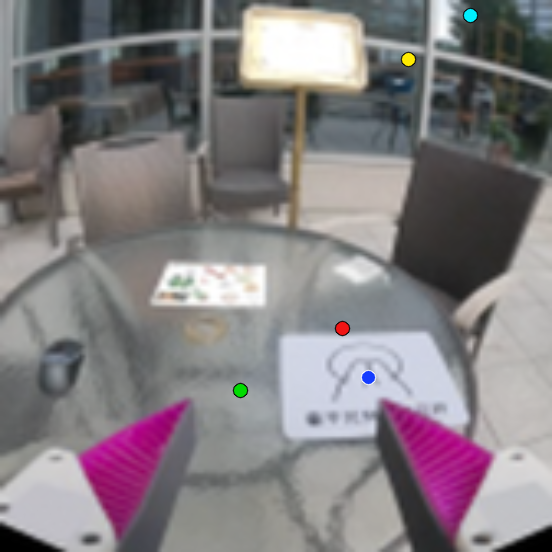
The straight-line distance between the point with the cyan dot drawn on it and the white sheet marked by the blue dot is 3390 mm.
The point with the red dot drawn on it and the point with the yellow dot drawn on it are 2963 mm apart.
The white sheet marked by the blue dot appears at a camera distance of 555 mm.
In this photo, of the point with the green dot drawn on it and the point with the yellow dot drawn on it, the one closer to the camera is the point with the green dot drawn on it.
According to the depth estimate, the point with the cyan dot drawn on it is 2427 mm from the camera.
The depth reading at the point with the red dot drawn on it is 659 mm.
